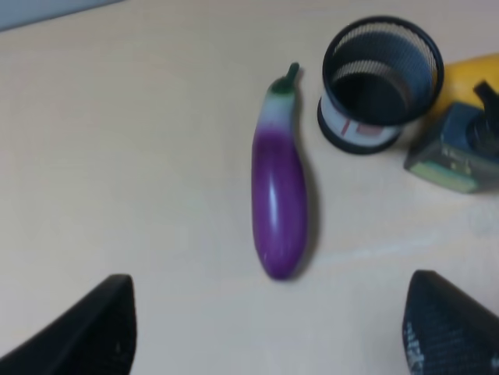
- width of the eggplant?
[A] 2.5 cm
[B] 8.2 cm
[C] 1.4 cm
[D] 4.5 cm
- [D] 4.5 cm
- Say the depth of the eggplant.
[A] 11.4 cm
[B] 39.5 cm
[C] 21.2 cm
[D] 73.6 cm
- [B] 39.5 cm
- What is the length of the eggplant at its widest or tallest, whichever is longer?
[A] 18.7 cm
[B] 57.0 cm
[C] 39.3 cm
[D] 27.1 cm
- [A] 18.7 cm
